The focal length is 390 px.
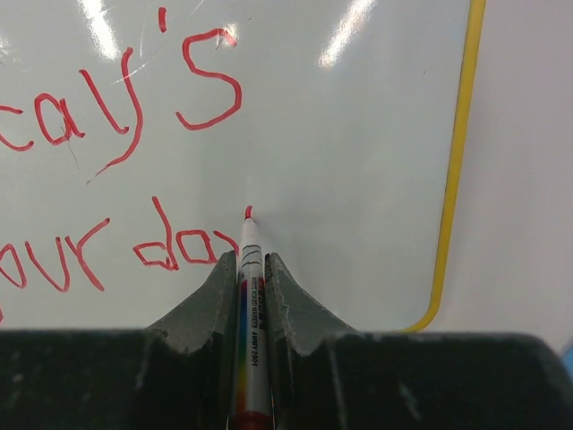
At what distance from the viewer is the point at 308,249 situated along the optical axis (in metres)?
0.216

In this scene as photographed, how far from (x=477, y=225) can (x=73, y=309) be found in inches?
11.64

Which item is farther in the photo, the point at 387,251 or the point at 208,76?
the point at 387,251

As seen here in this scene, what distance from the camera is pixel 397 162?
196 mm

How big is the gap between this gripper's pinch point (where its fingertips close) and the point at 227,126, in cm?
7.0

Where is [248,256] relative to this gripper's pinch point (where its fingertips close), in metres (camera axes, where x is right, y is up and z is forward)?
(0.000, 0.002, -0.009)

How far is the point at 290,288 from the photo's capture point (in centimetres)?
10.4

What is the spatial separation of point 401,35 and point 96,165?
155 mm

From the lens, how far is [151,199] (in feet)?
0.649

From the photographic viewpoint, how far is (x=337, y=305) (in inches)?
9.23

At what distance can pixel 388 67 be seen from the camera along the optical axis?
0.573ft

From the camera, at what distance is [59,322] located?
23.2 centimetres

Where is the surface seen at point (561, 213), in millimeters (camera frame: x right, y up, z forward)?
(210, 1, 312)

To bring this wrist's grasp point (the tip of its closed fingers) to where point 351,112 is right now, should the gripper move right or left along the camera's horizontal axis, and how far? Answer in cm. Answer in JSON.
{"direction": "right", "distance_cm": 4.3}

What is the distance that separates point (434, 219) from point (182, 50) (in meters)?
0.152

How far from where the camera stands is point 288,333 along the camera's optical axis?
0.241 ft

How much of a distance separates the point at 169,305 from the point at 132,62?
0.137 metres

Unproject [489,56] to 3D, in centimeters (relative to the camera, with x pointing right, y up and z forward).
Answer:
(12.5, 9.8, 24.8)

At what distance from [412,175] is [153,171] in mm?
130

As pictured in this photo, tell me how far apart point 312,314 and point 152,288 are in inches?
6.38

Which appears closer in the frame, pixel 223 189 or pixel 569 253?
pixel 223 189

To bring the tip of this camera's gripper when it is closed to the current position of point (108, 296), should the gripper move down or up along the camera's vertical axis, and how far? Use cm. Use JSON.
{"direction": "down", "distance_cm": 3.2}

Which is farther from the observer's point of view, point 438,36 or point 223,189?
point 223,189

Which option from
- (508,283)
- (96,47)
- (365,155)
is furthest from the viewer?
(508,283)

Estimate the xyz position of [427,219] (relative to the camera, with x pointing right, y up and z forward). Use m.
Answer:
(0.074, -0.002, 0.212)

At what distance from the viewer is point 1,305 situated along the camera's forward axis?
22.6cm

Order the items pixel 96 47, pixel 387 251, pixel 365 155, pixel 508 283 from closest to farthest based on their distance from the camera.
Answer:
pixel 96 47
pixel 365 155
pixel 387 251
pixel 508 283
